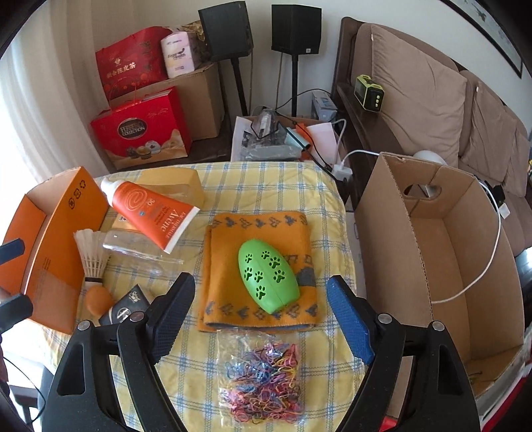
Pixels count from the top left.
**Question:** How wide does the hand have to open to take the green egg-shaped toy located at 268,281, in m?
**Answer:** About 0.044 meters.

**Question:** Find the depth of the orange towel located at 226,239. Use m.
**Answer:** About 0.216 meters.

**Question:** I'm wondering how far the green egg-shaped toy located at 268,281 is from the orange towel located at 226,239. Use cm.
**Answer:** About 7.1 centimeters.

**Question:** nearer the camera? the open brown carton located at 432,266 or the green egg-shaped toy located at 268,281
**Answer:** The green egg-shaped toy.

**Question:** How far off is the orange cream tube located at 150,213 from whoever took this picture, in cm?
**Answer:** About 16.9 centimeters.

